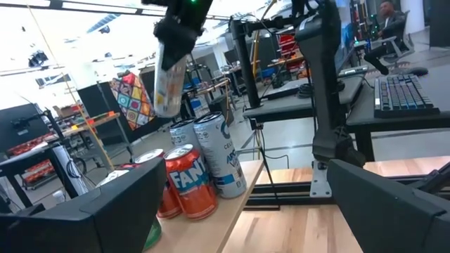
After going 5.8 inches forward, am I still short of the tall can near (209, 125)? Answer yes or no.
Yes
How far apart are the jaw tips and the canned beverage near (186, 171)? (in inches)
10.6
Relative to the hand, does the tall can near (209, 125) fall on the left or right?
left
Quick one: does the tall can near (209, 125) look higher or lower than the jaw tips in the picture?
Higher
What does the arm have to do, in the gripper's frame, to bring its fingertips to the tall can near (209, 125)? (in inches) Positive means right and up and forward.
-1.6, -2.8, 10.6
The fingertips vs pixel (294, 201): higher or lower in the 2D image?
Higher
